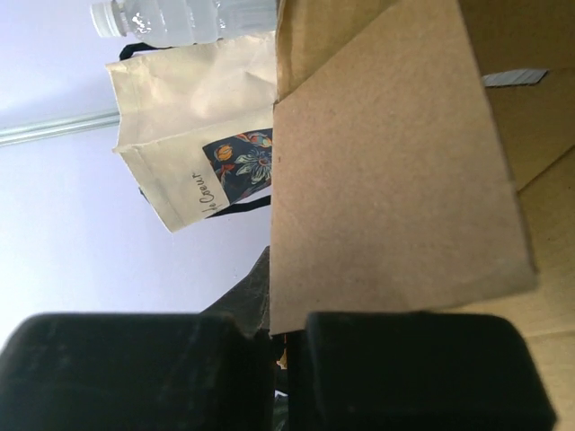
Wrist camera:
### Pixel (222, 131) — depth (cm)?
Depth: 49.1 cm.

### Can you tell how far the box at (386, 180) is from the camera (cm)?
It's 7.0 cm away.

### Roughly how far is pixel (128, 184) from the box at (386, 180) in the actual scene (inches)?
About 33.5 in apart.

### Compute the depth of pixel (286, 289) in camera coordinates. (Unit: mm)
Roughly 85 mm from the viewpoint.

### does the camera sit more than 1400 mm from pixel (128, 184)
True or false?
false

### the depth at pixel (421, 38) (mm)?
Depth: 68 mm.

